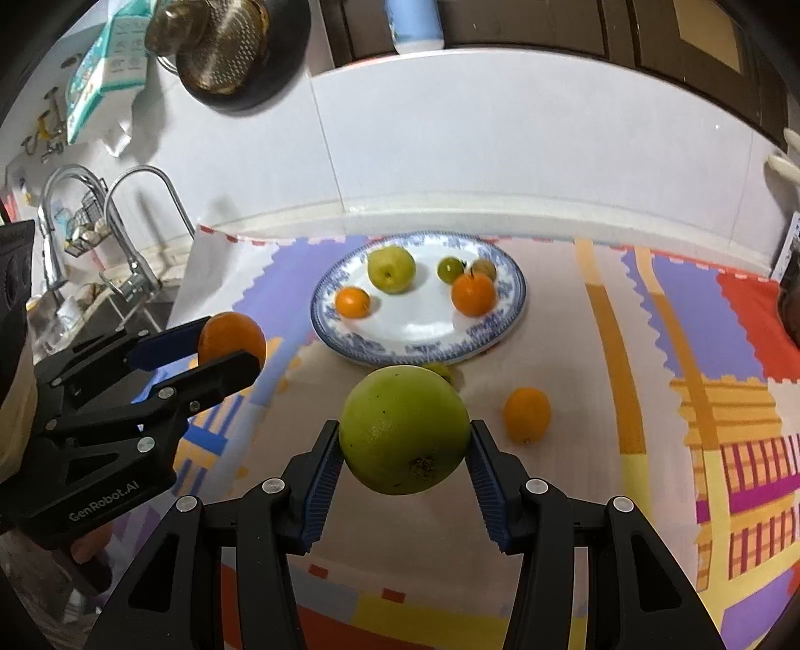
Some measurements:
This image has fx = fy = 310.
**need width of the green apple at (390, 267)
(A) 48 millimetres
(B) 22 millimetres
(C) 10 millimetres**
(A)

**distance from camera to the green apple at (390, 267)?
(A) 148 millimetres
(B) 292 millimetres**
(B)

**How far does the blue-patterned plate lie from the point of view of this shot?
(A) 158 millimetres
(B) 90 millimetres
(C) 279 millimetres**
(C)

